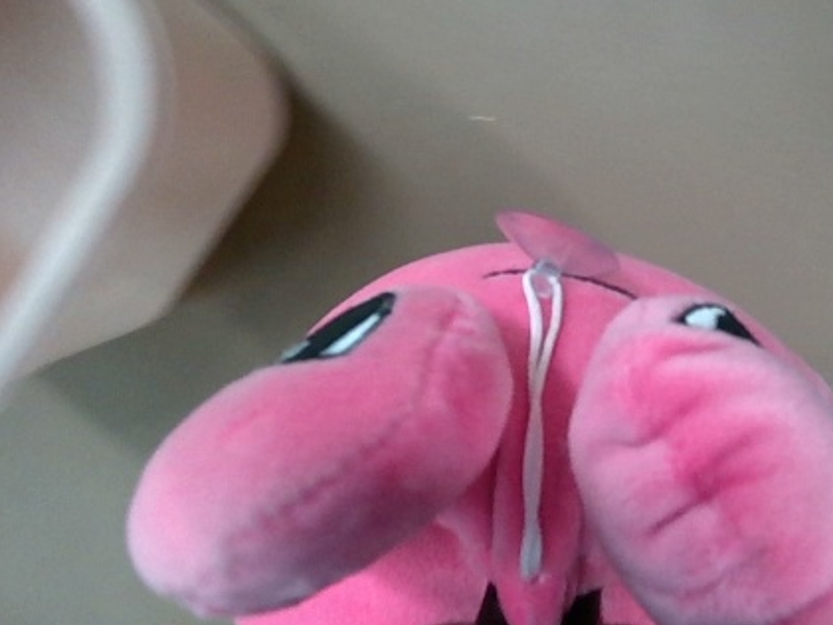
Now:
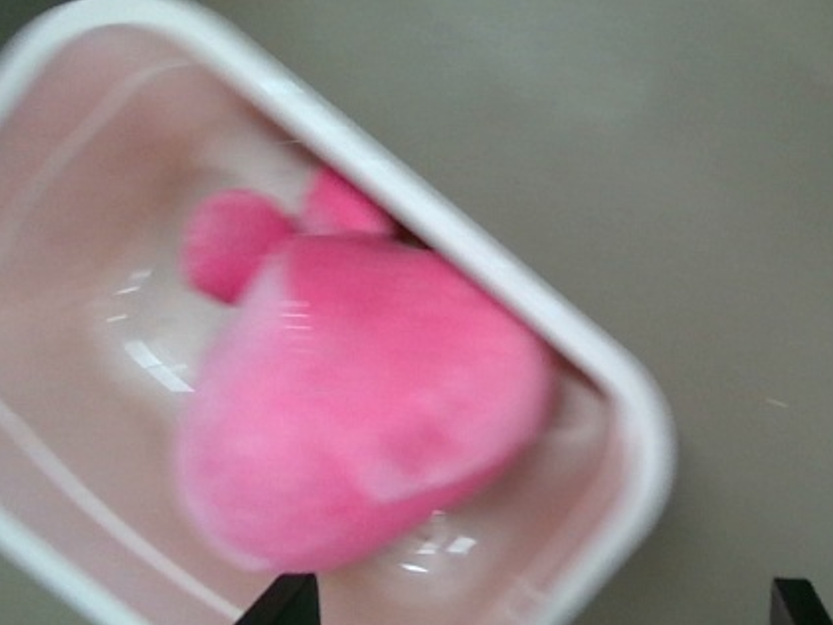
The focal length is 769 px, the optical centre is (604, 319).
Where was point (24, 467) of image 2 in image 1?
out of view
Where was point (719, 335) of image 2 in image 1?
[407, 34]
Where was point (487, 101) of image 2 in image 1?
out of view
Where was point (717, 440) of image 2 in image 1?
[410, 160]
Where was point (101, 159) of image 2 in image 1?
out of view
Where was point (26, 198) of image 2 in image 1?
out of view
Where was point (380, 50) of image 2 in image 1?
out of view
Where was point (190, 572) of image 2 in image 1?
out of view
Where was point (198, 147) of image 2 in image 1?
out of view
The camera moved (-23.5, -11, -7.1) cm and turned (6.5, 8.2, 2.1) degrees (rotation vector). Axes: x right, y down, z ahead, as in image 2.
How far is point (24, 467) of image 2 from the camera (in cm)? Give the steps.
In image 1: out of view, so can't triangulate
Depth ≈ 36.7 cm
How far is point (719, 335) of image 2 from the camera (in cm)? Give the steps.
In image 1: (407, 34)
Lens distortion: small
With the camera's turn undone = (407, 34) rotated by (-6.5, -8.2, -2.1) degrees = (285, 128)
Shift in x = 285 − 719 = -434 px
Pixels from centre = 285 − 604 = -319 px
Depth = (focal length × move right − pixels from centre × move ahead) / shift = (769 × (-23.5) − (-319) × (-7.1)) / (-434) = (-18071.5 − 2264.9) / (-434) = -20336.4 / (-434) = 46.9 cm
